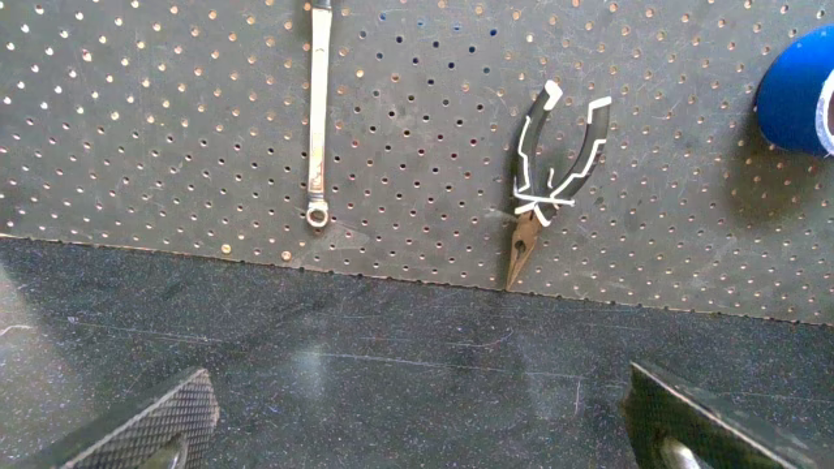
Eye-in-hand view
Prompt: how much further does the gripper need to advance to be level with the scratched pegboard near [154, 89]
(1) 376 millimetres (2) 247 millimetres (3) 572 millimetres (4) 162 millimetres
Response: (2) 247 millimetres

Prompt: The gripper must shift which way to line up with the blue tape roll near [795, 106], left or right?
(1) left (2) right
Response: (2) right

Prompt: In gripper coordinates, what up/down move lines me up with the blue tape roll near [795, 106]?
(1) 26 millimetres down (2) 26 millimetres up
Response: (2) 26 millimetres up

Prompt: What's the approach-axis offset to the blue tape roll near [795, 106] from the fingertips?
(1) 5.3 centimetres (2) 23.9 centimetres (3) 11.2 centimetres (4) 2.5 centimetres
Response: (2) 23.9 centimetres

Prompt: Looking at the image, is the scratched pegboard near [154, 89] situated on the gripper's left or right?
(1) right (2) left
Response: (2) left

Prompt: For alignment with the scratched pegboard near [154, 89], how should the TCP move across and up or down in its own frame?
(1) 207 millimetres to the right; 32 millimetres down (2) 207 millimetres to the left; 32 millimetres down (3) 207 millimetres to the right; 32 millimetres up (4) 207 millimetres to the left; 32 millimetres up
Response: (4) 207 millimetres to the left; 32 millimetres up

